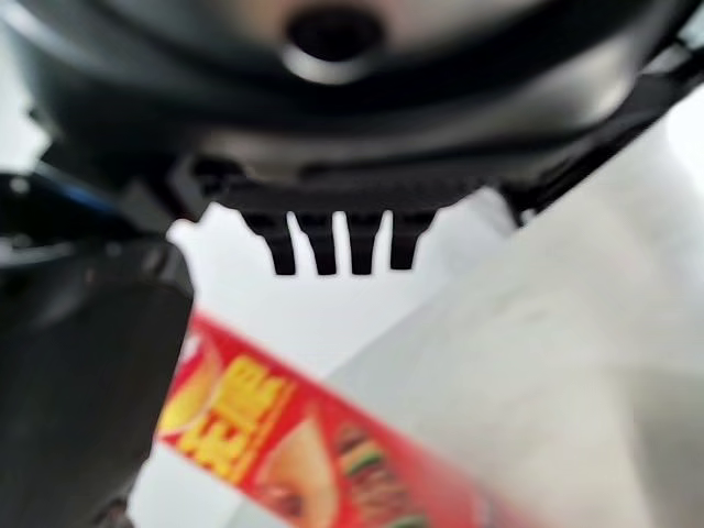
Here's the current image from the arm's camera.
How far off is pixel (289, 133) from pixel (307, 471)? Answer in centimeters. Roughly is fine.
The vector from pixel (307, 471) to pixel (289, 133) has a length of 16 cm.
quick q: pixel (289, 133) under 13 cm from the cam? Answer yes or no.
yes
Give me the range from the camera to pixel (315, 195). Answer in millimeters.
The estimated depth of pixel (315, 195) from the camera is 75 mm.
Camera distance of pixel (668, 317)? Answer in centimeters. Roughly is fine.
Relative to the camera, pixel (668, 317) sits at a depth of 14 cm.
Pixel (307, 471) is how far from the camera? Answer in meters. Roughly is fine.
Measured from the camera, pixel (307, 471) is 0.16 m away.
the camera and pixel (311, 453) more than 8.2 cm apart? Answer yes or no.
yes
